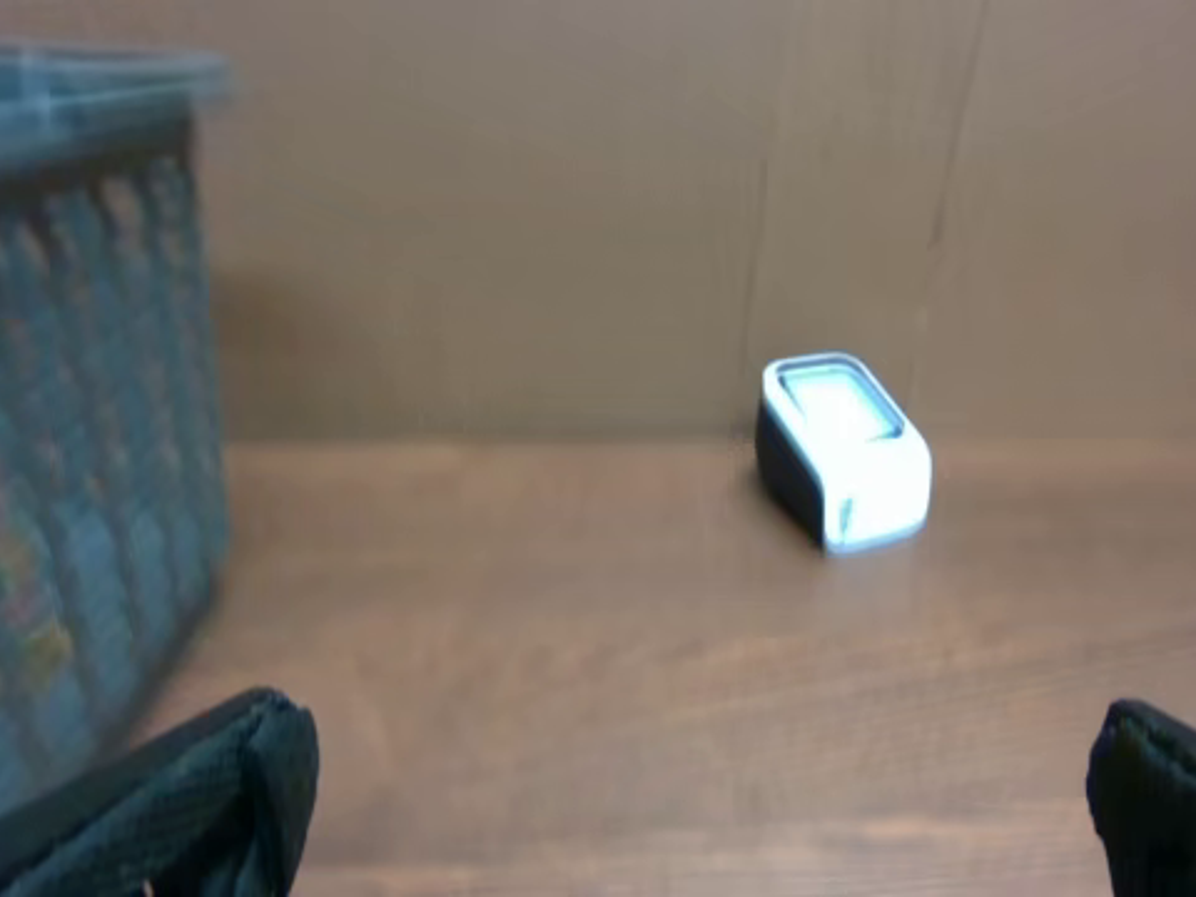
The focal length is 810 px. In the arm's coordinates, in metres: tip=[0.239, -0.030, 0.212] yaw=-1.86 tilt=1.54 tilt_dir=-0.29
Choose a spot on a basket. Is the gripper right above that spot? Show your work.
Basket: at (58, 512)
Going straight down, the gripper lands: below the picture
Gap right in the picture ≈ -0.218 m
Gap up in the picture ≈ 0.171 m
Picture right, in the arm's axes = (cos(yaw), sin(yaw)) = (cos(-1.86), sin(-1.86)) = (-0.285, -0.958)
Picture up, in the arm's axes = (-sin(yaw), cos(yaw)) = (0.958, -0.285)
Move = gap right · picture right + gap up · picture up = -0.218 · (-0.285, -0.958) + 0.171 · (0.958, -0.285) = (0.226, 0.160) m
Target = tip + move = (0.239, -0.030) + (0.226, 0.160) = (0.465, 0.130) m
Length of the move = √(0.226² + 0.160²) = 0.277 m
Lined up (within 0.02 m)? 0.277 ≥ 0.02, so no
